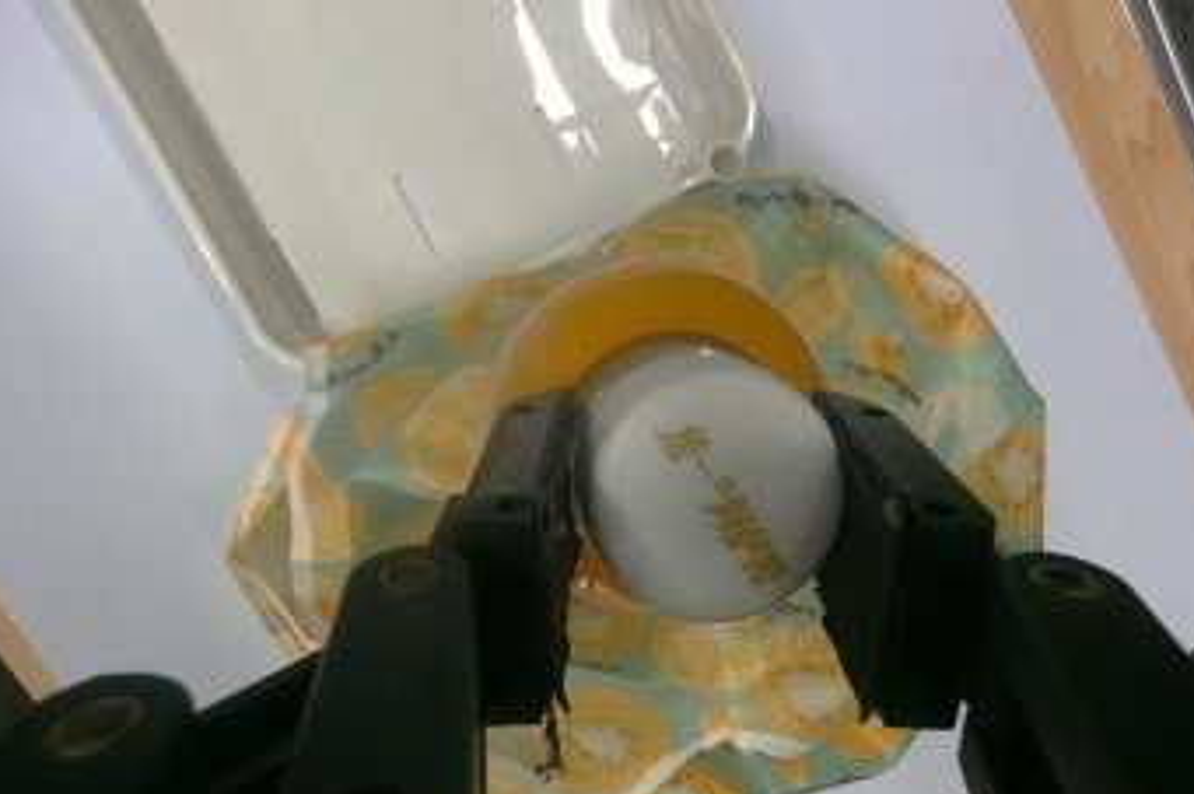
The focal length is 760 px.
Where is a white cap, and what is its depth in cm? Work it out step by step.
Position in the image: (712, 480)
Edges: (692, 618), (728, 355)
Size in pixels = sqrt((728 - 692)^2 + (618 - 355)^2) = 265 px
True size ≈ 3.2 cm
Depth = focal length * true size / size in pixels = 760 * 3.2 / 265 = 9.2 cm
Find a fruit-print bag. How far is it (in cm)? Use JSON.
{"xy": [712, 725], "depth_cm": 26.9}
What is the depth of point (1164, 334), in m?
0.393
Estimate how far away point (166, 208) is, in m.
0.294
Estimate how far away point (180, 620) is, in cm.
30.7
